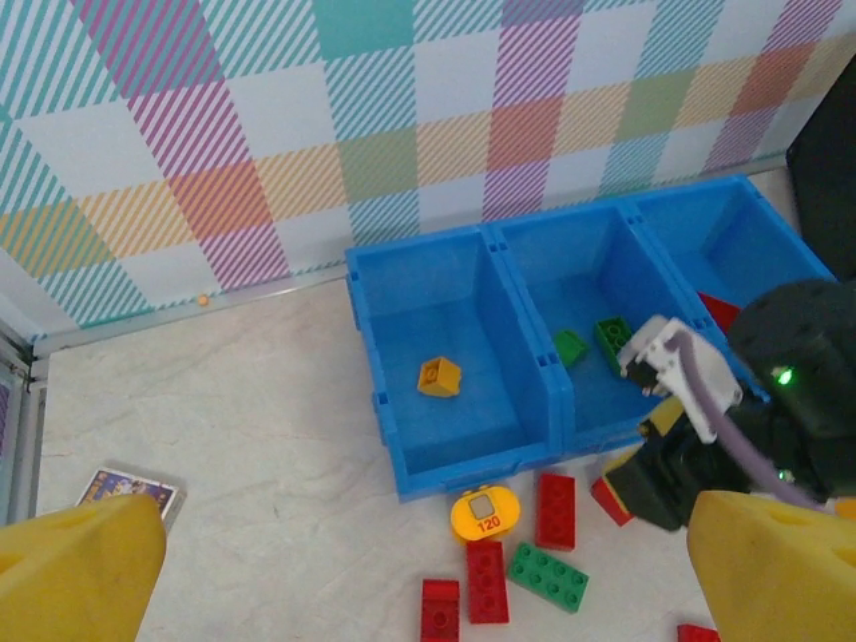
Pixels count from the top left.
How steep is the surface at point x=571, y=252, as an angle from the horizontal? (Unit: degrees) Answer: 88
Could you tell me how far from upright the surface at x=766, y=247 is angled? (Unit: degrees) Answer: 2
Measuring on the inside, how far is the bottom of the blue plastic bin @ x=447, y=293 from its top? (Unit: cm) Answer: 11
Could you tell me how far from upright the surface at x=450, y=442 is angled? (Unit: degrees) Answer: 89
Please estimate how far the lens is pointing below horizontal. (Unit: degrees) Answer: 56
